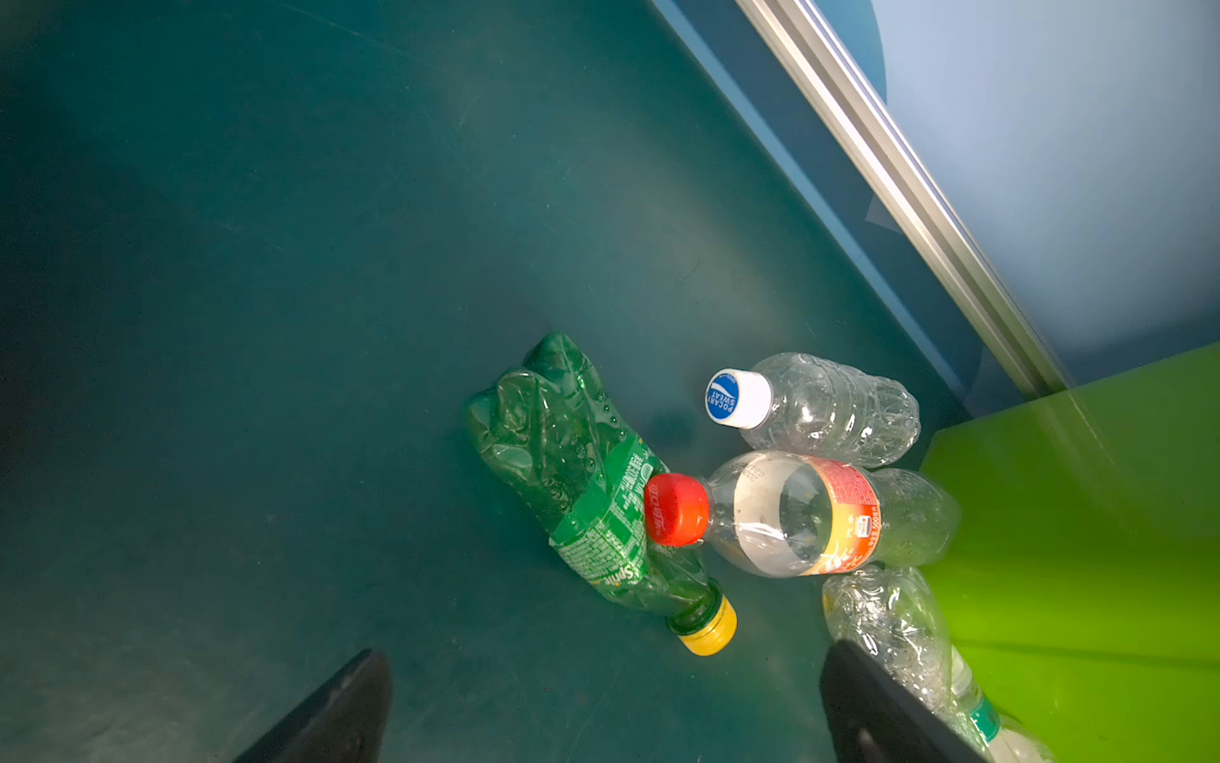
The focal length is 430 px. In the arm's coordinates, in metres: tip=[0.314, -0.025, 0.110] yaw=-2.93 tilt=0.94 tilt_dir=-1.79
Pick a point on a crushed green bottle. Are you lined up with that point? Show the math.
Crushed green bottle: at (580, 488)
Spot straight below the gripper: (478, 614)
Offset right in the image ≈ 0.021 m
Offset up in the image ≈ 0.042 m
Image right, in the arm's axes = (cos(yaw), sin(yaw)) = (cos(-2.93), sin(-2.93)) = (-0.978, -0.210)
Image up, in the arm's axes = (-sin(yaw), cos(yaw)) = (0.210, -0.978)
Move = offset right · image right + offset up · image up = 0.021 · (-0.978, -0.210) + 0.042 · (0.210, -0.978) = (-0.012, -0.045) m
New position = tip + move = (0.314, -0.025) + (-0.012, -0.045) = (0.302, -0.070) m
Length of the move = √((-0.012)² + (-0.045)²) = 0.047 m
Lined up (within 0.02 m)? 0.047 ≥ 0.02, so no
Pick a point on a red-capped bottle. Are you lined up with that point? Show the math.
Red-capped bottle: at (792, 515)
Spot straight below the gripper: (478, 614)
Offset right in the image ≈ 0.115 m
Offset up in the image ≈ 0.037 m
Image right, in the arm's axes = (cos(yaw), sin(yaw)) = (cos(-2.93), sin(-2.93)) = (-0.978, -0.210)
Image up, in the arm's axes = (-sin(yaw), cos(yaw)) = (0.210, -0.978)
Move = offset right · image right + offset up · image up = 0.115 · (-0.978, -0.210) + 0.037 · (0.210, -0.978) = (-0.105, -0.060) m
New position = tip + move = (0.314, -0.025) + (-0.105, -0.060) = (0.209, -0.085) m
Length of the move = √((-0.105)² + (-0.060)²) = 0.121 m
Lined up (within 0.02 m)? 0.121 ≥ 0.02, so no
